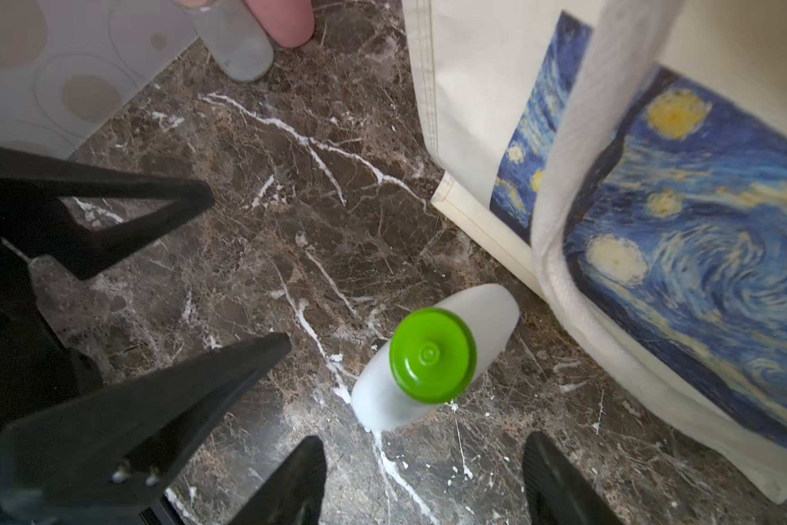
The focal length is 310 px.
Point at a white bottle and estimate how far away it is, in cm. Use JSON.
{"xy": [448, 340], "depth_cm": 8.9}
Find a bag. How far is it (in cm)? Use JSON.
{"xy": [693, 229], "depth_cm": 12.8}
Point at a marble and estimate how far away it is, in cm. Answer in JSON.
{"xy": [322, 248], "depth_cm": 31.4}
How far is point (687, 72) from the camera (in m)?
0.095
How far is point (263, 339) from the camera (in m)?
0.129
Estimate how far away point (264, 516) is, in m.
0.064
